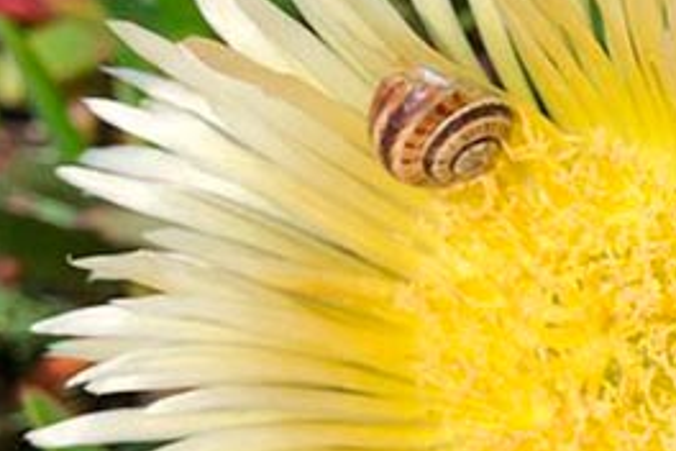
the striped snail shell seen at (436, 129) camera depth ... 9.8 inches
the surface at (270, 447) distance from viewpoint ... 9.7 inches
the surface at (564, 234) range from camera ... 11.0 inches
the surface at (474, 416) depth estimate ... 10.8 inches
the striped snail shell seen at (436, 129) ↔ the surface at (190, 142) distance ... 0.9 inches
the surface at (190, 142) camera distance ... 10.1 inches
